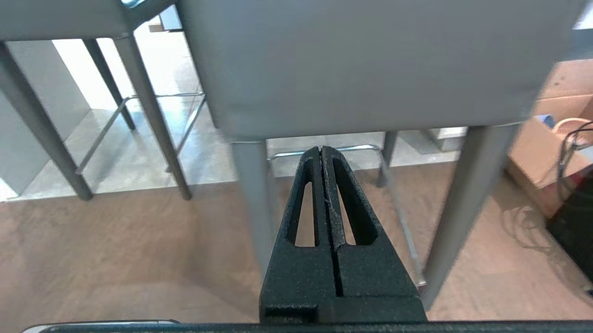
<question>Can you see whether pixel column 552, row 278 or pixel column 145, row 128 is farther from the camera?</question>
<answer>Pixel column 145, row 128 sits farther back.</answer>
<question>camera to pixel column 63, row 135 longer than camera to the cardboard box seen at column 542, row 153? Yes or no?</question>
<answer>Yes</answer>
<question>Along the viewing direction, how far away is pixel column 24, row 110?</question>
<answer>Its depth is about 74.9 cm.</answer>
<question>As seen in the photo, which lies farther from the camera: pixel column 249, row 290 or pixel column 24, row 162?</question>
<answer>Pixel column 24, row 162 sits farther back.</answer>
